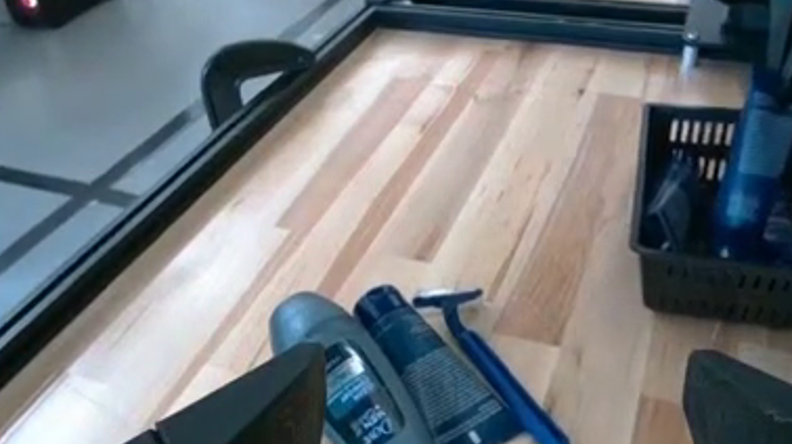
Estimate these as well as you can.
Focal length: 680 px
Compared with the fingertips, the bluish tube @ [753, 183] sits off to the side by 151 millimeters right.
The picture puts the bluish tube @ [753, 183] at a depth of 358 millimeters.
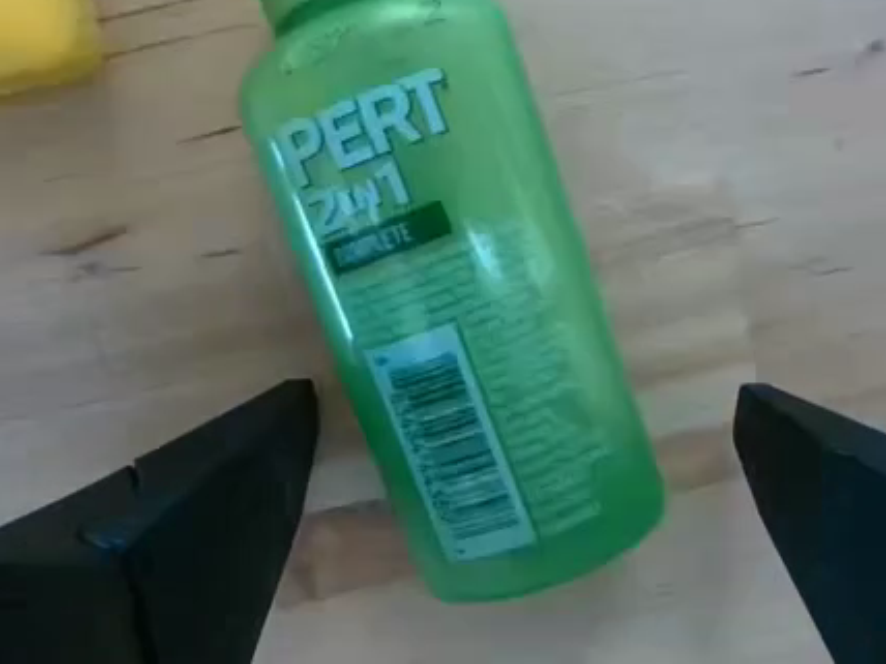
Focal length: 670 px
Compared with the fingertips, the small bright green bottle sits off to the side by 11 millimeters left.
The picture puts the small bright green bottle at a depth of 88 millimeters.
